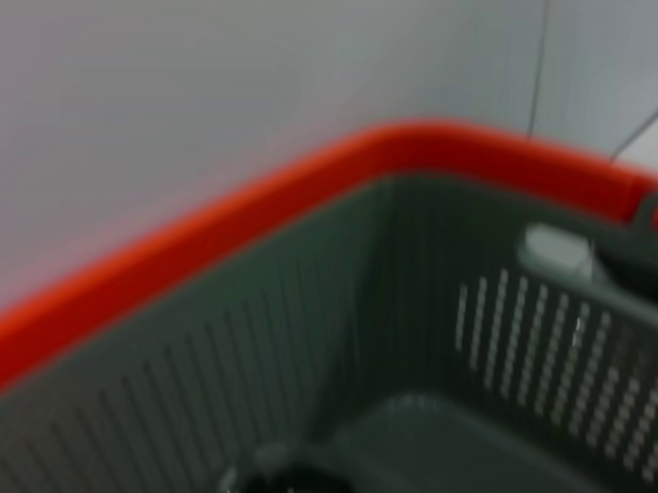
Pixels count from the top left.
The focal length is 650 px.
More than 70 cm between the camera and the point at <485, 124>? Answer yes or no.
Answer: no
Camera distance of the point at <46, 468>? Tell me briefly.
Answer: The point at <46, 468> sits 25.3 cm from the camera.
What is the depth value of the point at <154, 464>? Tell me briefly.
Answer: From the lens, the point at <154, 464> is about 29.6 cm away.
